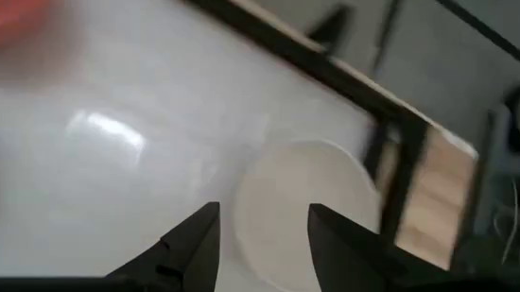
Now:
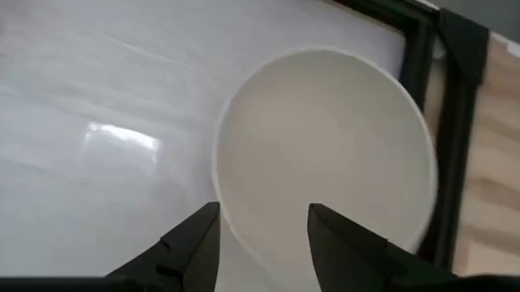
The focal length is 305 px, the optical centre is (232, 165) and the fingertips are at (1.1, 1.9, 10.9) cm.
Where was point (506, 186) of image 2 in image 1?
[426, 236]
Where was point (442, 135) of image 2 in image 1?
[391, 194]
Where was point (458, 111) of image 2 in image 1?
[403, 179]
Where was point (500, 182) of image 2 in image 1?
[425, 233]
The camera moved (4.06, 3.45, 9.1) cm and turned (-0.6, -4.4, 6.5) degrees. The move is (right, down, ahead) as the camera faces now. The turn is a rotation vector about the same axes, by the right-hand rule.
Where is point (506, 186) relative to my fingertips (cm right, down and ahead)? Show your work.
Match in image 1: (426, 236)
Lens distortion: small
Corrected for the turn = (426, 236) rotated by (0.6, 4.4, -6.5) degrees = (467, 212)
Disparity in x = 467 − 506 = -39 px
Pixels from centre = 467 − 232 = 235 px
Depth = (focal length × move right − pixels from centre × move ahead) ÷ disparity = (305 × 4.06 − 235 × 9.1) ÷ (-39) = (1238.3 − 2138.5) ÷ (-39) = -900.2 ÷ (-39) = 23.1 cm
Right of the camera = (x − centre x) × depth ÷ focal length = (506 − 232) × 23.1 ÷ 305 = 20.8 cm
Down from the camera = (y − centre y) × depth ÷ focal length = (186 − 165) × 23.1 ÷ 305 = 1.6 cm
Offset = (right, down, depth) − fingertips = (20.8, 1.6, 23.1) − (1.1, 1.9, 10.9) = (19.7, -0.3, 12.2) cm
Between the fingers? no
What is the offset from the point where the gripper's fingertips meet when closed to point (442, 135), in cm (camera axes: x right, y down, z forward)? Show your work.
Match in image 1: (391, 194)
Lens distortion: small
Corrected for the turn = (391, 194) rotated by (0.6, 4.4, -6.5) degrees = (424, 172)
Disparity in y = 172 − 135 = 37 px
Pixels from centre = 172 − 165 = 7 px
Depth = (focal length × move down − pixels from centre × move ahead) ÷ disparity = (305 × 3.45 − 7 × 9.1) ÷ 37 = (1052.25 − 63.7) ÷ 37 = 988.55 ÷ 37 = 26.7 cm
Right of the camera ≈ 18.6 cm
Down from the camera ≈ -2.6 cm
Offset = (right, down, depth) − fingertips = (18.6, -2.6, 26.7) − (1.1, 1.9, 10.9) = (17.5, -4.5, 15.8) cm
Between the fingers? no
